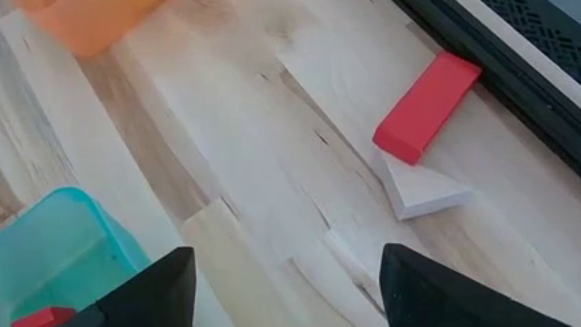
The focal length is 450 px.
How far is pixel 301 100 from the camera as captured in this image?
324 millimetres

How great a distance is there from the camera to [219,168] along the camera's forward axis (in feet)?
1.024

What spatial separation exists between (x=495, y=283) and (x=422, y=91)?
0.123m

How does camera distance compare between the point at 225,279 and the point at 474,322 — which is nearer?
the point at 474,322

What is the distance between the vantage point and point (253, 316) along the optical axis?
10.73 inches

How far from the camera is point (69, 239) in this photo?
0.283 meters

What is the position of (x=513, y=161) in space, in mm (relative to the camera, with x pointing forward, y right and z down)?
(293, 139, -1)

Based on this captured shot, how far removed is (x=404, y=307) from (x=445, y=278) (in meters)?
0.011

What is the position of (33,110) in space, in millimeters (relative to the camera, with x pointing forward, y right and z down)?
(347, -211, -44)

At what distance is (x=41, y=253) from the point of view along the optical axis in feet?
0.896

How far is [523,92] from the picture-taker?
0.294 m

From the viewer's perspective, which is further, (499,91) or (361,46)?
(361,46)

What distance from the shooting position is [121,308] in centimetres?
6.8

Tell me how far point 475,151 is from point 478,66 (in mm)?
58

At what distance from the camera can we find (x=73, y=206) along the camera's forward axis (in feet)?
0.845

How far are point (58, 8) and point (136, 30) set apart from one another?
0.228 feet

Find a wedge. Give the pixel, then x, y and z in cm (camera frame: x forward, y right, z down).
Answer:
(427,193), at (26.1, 7.8, 1.7)

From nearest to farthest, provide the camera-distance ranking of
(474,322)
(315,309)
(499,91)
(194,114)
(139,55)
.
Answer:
(474,322)
(315,309)
(499,91)
(194,114)
(139,55)
